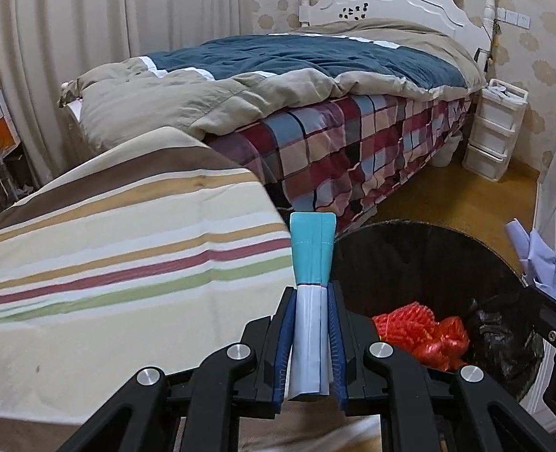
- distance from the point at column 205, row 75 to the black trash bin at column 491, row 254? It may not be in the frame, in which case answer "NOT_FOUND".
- That's roughly 62.4 cm.
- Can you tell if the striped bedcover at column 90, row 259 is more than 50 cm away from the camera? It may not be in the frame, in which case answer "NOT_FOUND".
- No
